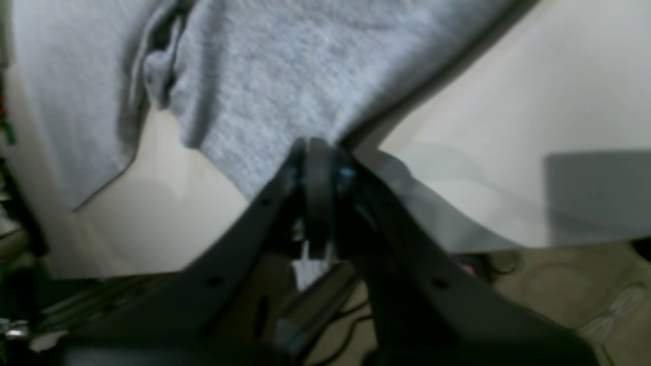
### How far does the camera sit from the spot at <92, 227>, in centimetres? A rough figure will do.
37 cm

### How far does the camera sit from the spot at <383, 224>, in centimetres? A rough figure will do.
7 cm

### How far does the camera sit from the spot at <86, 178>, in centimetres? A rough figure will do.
31 cm

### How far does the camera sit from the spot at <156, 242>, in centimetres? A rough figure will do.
26 cm

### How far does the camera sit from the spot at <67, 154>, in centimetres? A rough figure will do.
32 cm

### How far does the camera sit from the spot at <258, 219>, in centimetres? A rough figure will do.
7 cm

